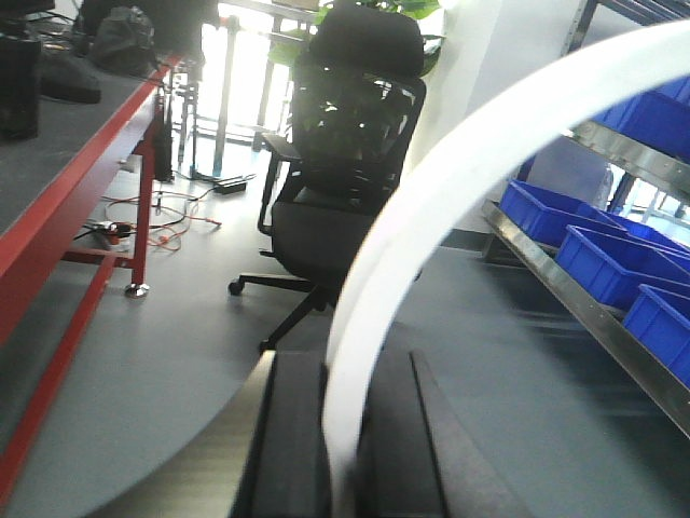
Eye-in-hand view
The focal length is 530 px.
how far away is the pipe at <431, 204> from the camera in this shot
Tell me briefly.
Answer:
About 0.08 metres.
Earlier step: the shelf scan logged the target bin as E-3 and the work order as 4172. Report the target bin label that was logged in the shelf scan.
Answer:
The target bin was logged as E-3.
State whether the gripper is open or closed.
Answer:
The gripper looks nearly closed, with its jaws close together.
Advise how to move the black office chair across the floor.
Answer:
Roll it gently, avoiding the cables.
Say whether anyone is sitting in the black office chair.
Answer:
No, the office chair is empty.
